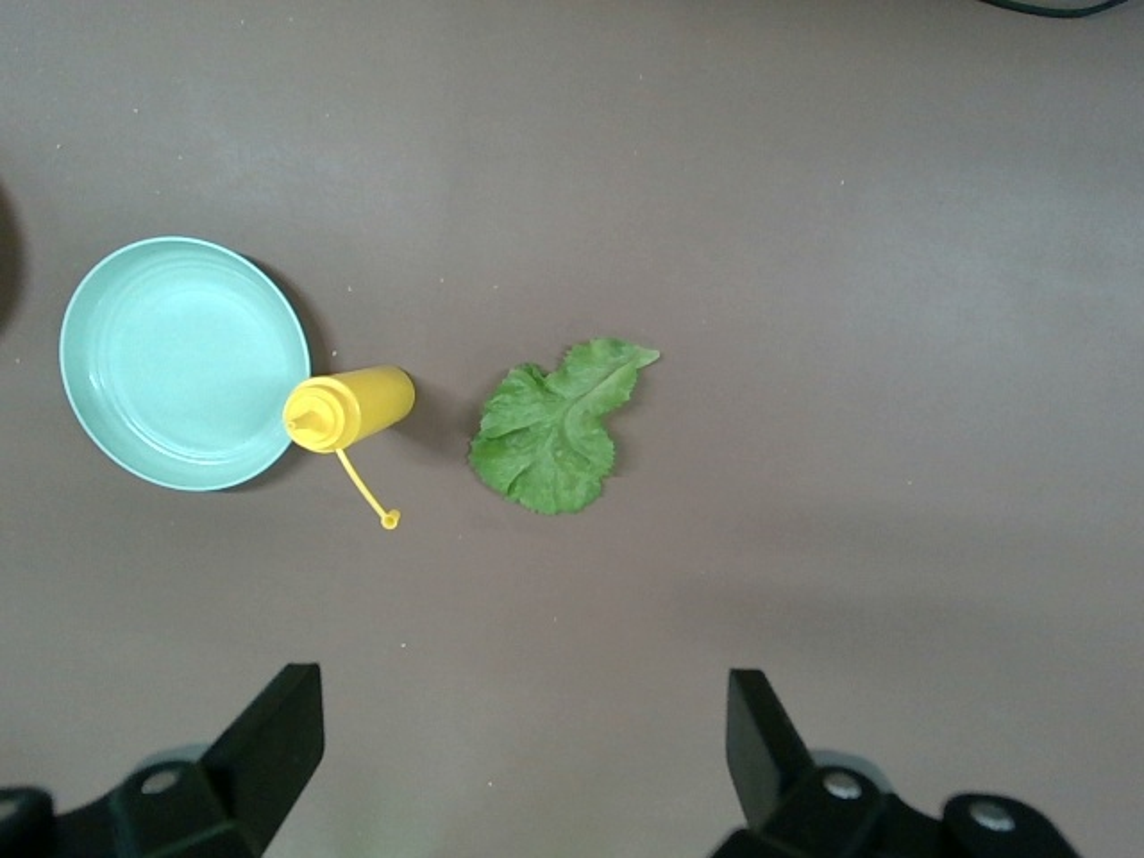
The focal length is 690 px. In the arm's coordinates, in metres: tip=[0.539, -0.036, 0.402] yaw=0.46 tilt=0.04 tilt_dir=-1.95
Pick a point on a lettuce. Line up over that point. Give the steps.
Lettuce: at (558, 426)
Where the gripper would land: (573, 436)
Offset right in the image ≈ -0.012 m
Offset up in the image ≈ 0.008 m
Image right, in the arm's axes = (cos(yaw), sin(yaw)) = (cos(0.46), sin(0.46)) = (0.896, 0.444)
Image up, in the arm's axes = (-sin(yaw), cos(yaw)) = (-0.444, 0.896)
Move = offset right * image right + offset up * image up = -0.012 * (0.896, 0.444) + 0.008 * (-0.444, 0.896) = (-0.014, 0.002) m
Target = tip + move = (0.539, -0.036) + (-0.014, 0.002) = (0.525, -0.034) m
Distance to move = sqrt((-0.014)^2 + 0.002^2) = 0.014 m
Lined up to begin with (within 0.02 m)? 0.014 < 0.02, so yes
